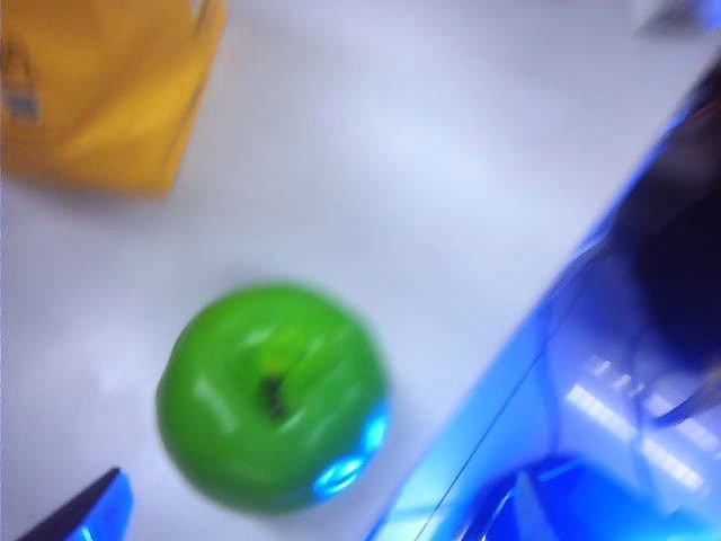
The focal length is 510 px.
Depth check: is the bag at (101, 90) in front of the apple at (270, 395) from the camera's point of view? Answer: no
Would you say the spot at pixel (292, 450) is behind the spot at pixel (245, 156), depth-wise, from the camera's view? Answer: no
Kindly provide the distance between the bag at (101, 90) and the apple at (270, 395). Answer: roughly 139mm
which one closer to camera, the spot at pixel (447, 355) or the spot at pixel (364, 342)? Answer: the spot at pixel (364, 342)
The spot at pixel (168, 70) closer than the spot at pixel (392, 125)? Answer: yes
